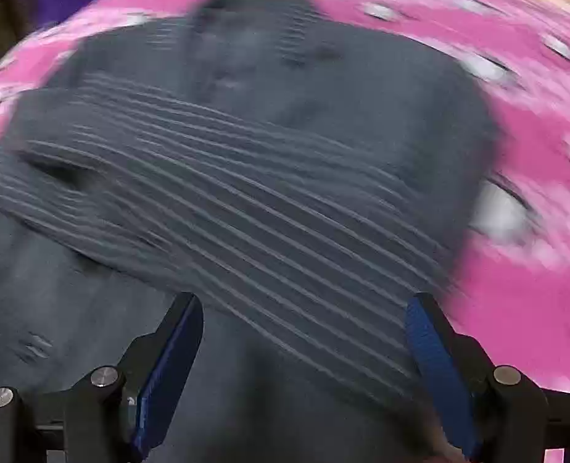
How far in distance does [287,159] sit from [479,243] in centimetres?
12.5

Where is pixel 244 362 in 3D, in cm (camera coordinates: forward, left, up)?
(17.3, 1.9, -6.2)

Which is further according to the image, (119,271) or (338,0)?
(338,0)

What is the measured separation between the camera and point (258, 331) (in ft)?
0.584

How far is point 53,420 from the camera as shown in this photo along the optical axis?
66 mm

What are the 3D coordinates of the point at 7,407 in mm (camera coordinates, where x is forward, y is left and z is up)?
(62, 61, -40)

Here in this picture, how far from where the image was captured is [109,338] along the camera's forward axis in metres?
0.185

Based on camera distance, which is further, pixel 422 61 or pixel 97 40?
pixel 97 40

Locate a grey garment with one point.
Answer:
(232, 160)

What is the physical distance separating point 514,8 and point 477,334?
37.9 centimetres

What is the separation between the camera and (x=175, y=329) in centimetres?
9.6

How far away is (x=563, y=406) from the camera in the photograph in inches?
2.53

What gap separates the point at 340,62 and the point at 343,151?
8.8cm

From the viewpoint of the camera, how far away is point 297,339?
17.0cm

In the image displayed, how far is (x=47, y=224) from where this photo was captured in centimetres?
23.6

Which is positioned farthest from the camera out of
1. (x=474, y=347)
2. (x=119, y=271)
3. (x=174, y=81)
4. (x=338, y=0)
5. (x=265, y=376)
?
(x=338, y=0)

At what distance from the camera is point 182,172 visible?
22.3cm

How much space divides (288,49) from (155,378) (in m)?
0.277
